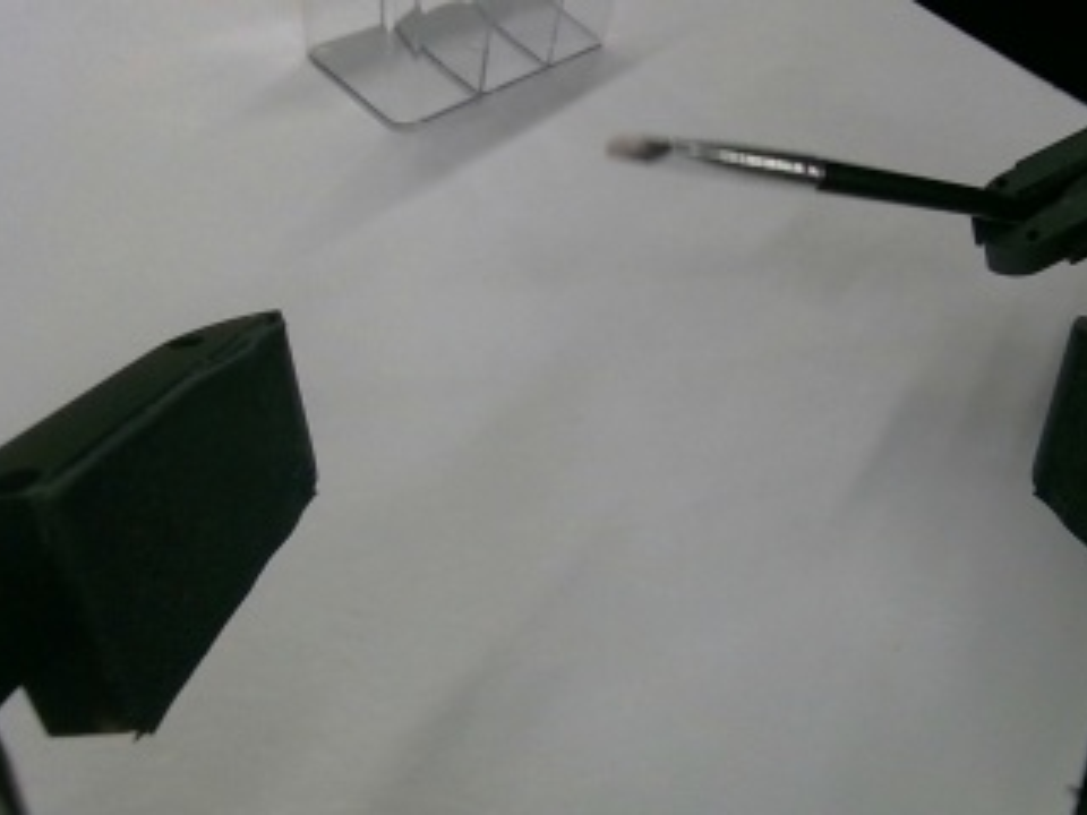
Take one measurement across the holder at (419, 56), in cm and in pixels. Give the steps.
Actual size ≈ 10.3 cm
Edges: (314, 62), (558, 62)
Size in pixels = 558 − 314 = 244 px
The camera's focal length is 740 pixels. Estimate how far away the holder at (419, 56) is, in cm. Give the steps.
Distance from the camera = focal length × actual size / size in pixels = 740 × 10.3 / 244 = 31.2 cm
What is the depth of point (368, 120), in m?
0.284
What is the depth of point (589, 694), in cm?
19.1
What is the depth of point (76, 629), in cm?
5.6
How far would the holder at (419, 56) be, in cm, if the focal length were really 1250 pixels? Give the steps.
Distance from the camera = focal length × actual size / size in pixels = 1250 × 10.3 / 244 = 52.8 cm
